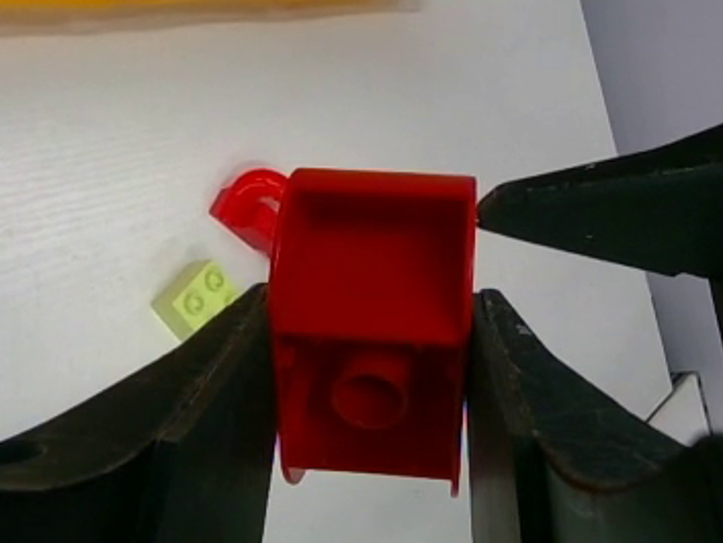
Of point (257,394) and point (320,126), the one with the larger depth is point (320,126).
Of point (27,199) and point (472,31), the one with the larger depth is point (472,31).
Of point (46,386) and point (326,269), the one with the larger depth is point (46,386).
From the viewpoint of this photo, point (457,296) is 130mm away.
